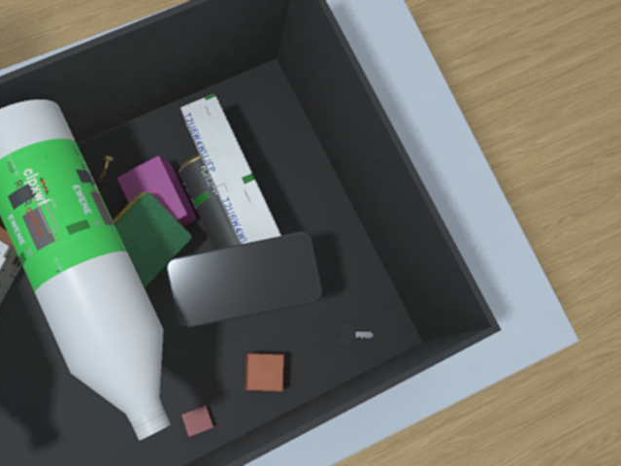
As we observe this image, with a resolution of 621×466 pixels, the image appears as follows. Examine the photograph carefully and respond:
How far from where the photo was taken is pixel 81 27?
1.69 m

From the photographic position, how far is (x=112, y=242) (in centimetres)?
67.7

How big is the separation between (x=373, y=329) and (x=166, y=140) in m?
0.33

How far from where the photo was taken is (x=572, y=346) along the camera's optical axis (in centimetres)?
170.1

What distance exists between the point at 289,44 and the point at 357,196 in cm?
19.1

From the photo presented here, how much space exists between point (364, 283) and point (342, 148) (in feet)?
0.54

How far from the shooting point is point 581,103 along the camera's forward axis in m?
1.82

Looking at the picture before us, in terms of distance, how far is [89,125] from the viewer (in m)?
0.87

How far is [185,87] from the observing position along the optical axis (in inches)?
35.46

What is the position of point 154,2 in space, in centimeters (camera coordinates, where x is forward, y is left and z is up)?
(172.2, 34.9, 51.7)

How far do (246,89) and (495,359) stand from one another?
0.44m

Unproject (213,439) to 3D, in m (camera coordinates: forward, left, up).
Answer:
(0.854, 0.107, -0.229)

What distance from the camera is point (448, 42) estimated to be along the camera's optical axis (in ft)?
5.92

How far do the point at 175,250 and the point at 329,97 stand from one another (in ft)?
0.77

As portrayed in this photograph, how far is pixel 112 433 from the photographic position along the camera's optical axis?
83.9cm

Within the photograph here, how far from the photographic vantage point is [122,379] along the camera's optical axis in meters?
0.65

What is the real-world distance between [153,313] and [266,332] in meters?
0.22

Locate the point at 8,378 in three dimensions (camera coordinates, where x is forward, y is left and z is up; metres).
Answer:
(0.835, 0.331, -0.159)
